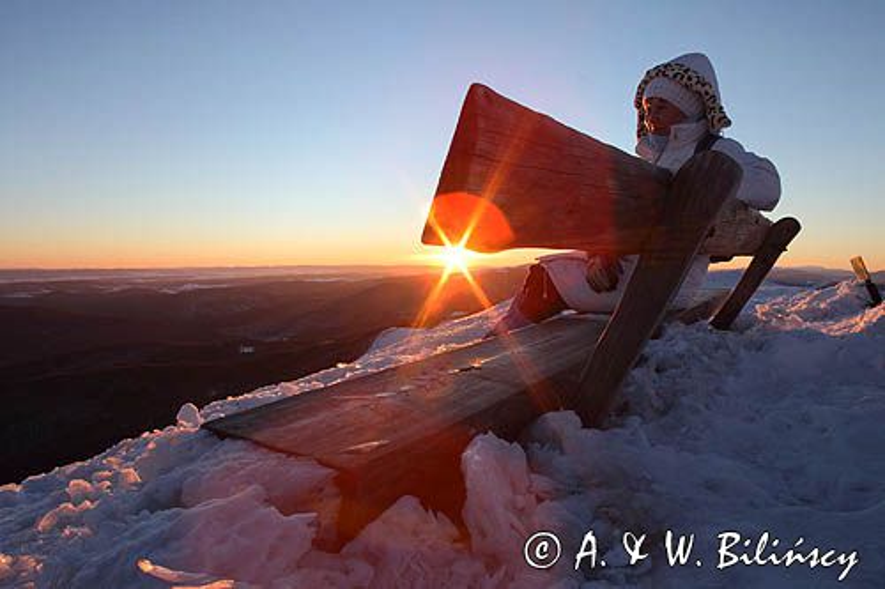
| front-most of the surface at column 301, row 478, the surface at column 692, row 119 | the surface at column 301, row 478 |
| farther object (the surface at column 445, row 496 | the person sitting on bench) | the person sitting on bench |
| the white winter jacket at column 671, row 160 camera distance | 6.1 feet |
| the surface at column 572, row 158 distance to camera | 2.8 feet |
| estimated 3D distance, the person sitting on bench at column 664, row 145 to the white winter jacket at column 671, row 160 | 0.4 feet |
